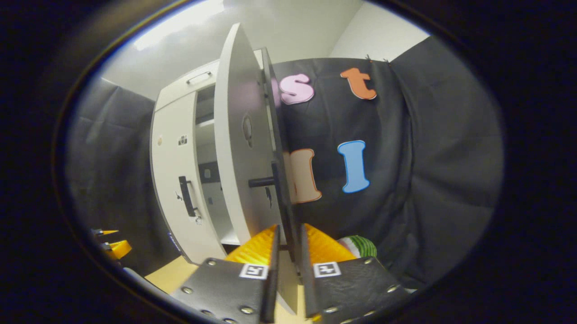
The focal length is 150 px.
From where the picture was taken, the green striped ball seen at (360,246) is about 54 cm away.
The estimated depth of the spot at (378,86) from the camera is 67 cm.
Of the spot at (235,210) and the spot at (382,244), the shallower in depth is the spot at (235,210).
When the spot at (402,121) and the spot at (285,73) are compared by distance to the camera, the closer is the spot at (402,121).
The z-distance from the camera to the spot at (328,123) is 74 cm.
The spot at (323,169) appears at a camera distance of 76 cm.
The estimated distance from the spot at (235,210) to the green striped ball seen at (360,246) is 70 cm.
